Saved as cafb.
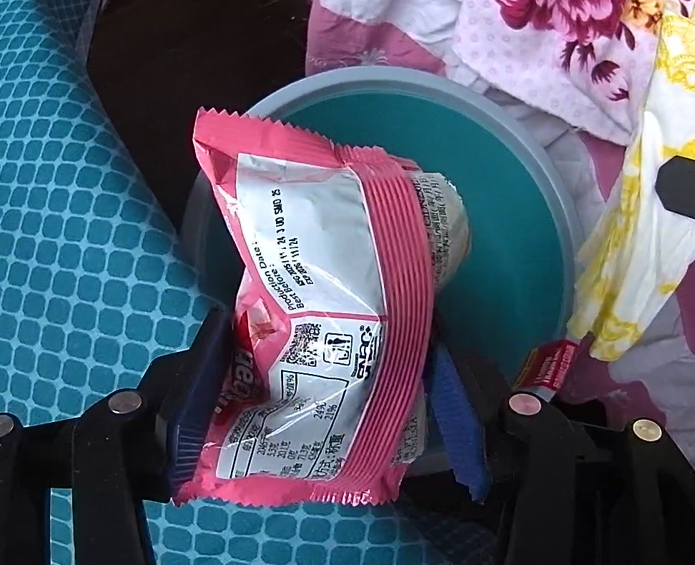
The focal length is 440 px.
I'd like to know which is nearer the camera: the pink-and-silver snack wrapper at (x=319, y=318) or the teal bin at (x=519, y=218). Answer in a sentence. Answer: The closer one is the pink-and-silver snack wrapper.
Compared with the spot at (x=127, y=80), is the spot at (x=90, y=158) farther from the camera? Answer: No.
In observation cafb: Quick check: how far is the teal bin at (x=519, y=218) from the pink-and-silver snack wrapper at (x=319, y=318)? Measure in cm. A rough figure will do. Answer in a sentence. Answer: I get 23 centimeters.
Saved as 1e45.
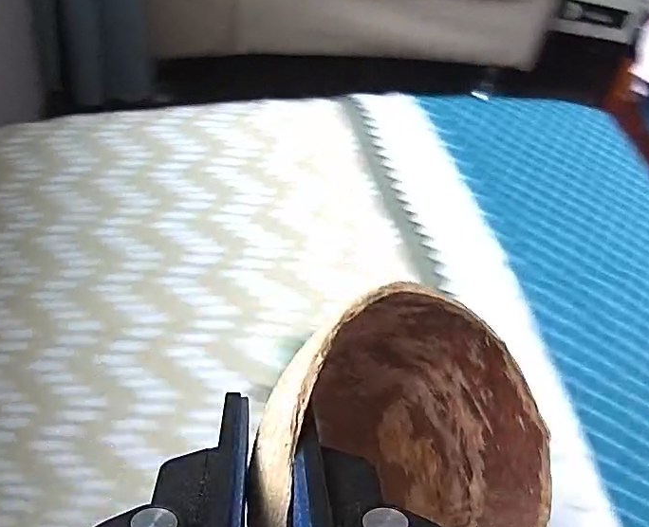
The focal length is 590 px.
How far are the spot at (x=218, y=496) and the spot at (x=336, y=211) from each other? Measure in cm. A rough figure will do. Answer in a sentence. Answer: It comes to 27 centimeters.
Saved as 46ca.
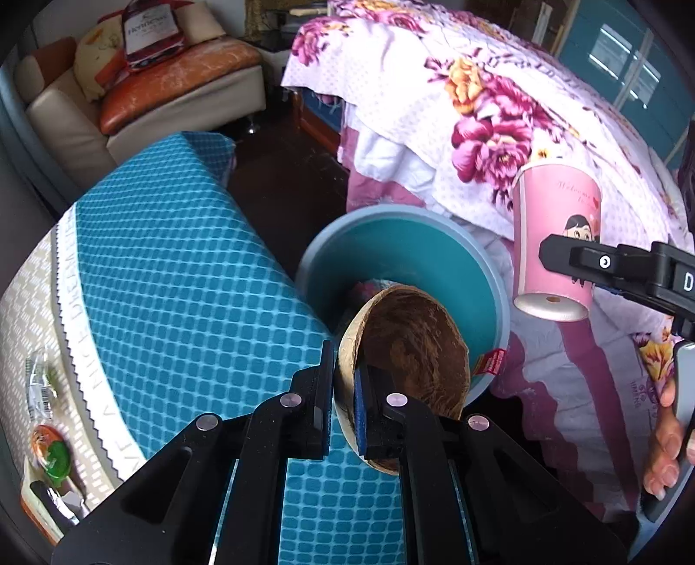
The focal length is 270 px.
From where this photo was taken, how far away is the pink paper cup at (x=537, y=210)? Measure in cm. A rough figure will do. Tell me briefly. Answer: 12 centimeters or so.
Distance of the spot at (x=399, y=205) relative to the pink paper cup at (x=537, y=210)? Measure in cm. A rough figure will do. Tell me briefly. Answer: About 19 centimeters apart.
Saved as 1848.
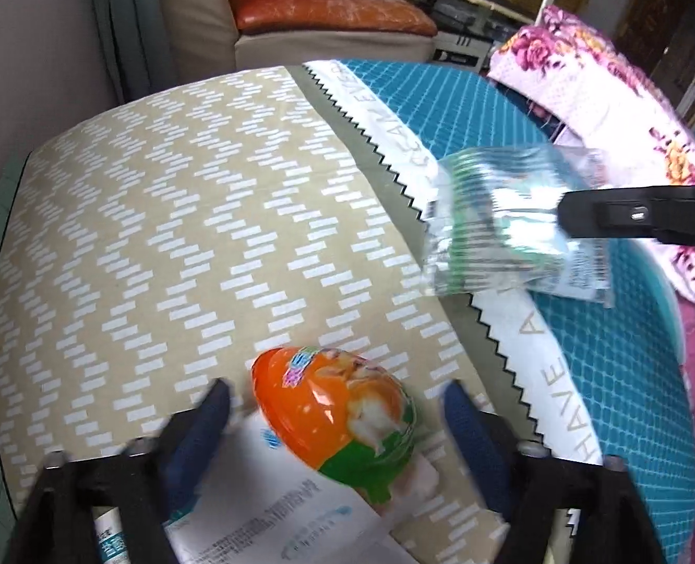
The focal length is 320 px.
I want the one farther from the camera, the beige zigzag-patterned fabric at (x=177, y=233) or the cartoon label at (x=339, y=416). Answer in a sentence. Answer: It would be the beige zigzag-patterned fabric.
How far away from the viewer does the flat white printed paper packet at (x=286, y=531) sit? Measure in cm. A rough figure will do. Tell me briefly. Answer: Maybe 8 centimeters.
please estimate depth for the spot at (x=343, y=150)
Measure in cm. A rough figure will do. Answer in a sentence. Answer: It's 20 centimeters away.
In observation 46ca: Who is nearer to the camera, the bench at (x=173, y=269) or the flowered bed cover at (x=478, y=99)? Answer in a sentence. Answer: That's the bench.
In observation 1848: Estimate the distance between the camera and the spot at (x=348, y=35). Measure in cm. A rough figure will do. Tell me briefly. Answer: 73 centimeters.
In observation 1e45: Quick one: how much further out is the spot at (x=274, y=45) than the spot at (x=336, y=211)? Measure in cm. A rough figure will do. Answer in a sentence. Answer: The spot at (x=274, y=45) sits 68 centimeters further back.
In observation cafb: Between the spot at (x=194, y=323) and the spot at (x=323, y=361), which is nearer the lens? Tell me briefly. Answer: The spot at (x=323, y=361), I think.
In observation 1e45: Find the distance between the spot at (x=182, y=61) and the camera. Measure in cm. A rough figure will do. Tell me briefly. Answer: Looks like 108 centimeters.
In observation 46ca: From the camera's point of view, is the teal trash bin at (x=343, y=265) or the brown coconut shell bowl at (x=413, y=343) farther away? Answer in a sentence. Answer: The teal trash bin sits farther back.
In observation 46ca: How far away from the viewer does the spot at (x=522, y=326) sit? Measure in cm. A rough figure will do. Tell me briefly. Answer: Somewhere near 39 centimeters.
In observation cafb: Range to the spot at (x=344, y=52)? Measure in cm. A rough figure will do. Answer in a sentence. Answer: The camera is 44 centimeters from the spot at (x=344, y=52).
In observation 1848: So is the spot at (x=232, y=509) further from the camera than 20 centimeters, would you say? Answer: No.
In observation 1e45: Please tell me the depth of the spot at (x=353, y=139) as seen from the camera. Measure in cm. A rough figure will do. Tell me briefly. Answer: 39 centimeters or so.
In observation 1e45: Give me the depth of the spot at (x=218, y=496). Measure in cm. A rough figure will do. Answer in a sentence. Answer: It's roughly 8 centimeters from the lens.
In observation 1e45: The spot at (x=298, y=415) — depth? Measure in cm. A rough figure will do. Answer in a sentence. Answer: The spot at (x=298, y=415) sits about 10 centimeters away.
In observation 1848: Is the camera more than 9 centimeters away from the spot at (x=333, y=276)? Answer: Yes.
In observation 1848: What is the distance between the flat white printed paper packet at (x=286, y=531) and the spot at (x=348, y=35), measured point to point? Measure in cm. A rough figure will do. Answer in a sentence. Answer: I get 103 centimeters.
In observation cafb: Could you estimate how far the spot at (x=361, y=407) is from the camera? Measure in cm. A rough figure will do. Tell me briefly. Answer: 10 centimeters.
